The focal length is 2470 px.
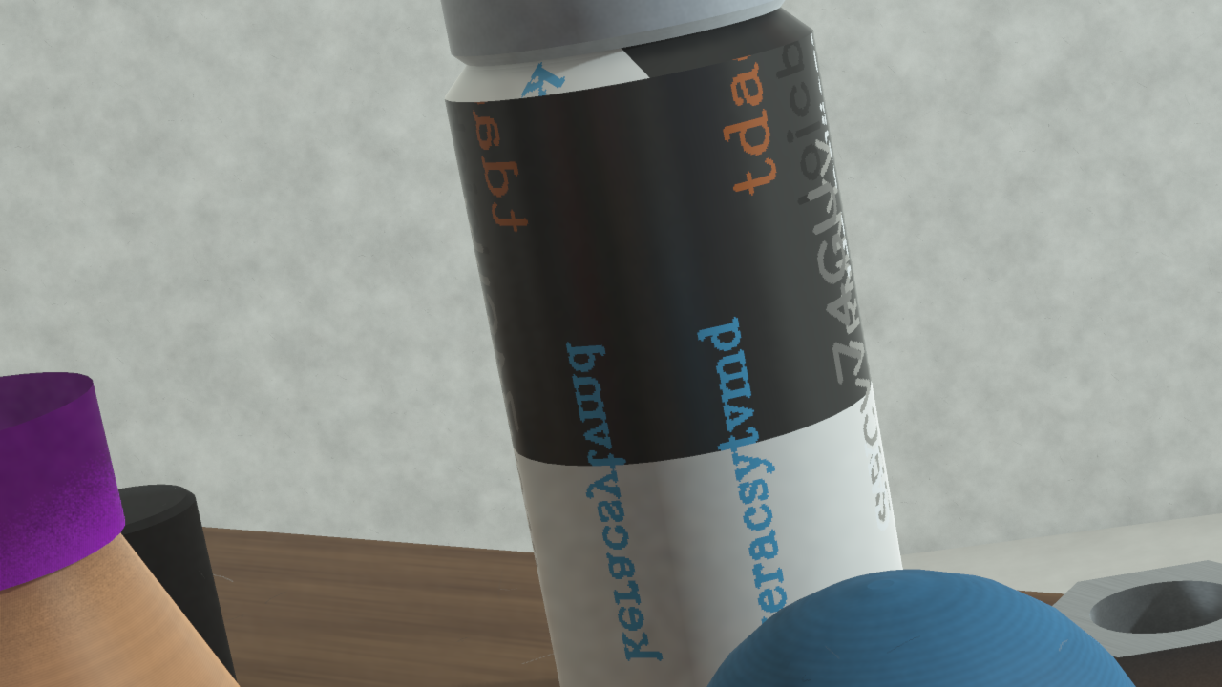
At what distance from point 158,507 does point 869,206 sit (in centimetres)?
292.4

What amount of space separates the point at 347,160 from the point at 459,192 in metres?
0.16

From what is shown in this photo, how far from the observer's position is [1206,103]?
326.7cm

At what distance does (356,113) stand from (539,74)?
3079 mm

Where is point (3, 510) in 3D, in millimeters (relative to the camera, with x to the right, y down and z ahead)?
(-51, 14, 205)

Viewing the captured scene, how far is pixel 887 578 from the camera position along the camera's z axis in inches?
10.66

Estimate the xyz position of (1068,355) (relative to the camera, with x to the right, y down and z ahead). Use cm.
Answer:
(62.5, 1.6, 337.0)

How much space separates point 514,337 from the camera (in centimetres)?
40.5

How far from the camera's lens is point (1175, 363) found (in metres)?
3.35

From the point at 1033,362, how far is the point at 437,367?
83.4 centimetres

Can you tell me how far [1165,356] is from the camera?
131.96 inches

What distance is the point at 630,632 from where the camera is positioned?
1.329 ft

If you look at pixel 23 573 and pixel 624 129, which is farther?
pixel 624 129

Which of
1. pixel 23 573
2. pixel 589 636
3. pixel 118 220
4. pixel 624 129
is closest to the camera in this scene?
pixel 23 573

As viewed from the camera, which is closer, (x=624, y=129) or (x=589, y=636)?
(x=624, y=129)

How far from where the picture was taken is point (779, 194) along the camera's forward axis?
1.291 feet

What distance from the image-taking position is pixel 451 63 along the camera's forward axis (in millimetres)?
3400

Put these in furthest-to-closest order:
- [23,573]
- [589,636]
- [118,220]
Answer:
[118,220], [589,636], [23,573]

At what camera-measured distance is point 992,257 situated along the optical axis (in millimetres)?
3354

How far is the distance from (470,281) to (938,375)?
2.187 ft

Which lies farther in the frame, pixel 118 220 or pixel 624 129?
pixel 118 220

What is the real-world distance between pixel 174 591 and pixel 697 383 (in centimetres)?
13.6

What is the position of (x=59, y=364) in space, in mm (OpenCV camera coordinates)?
(-801, 30, 3584)
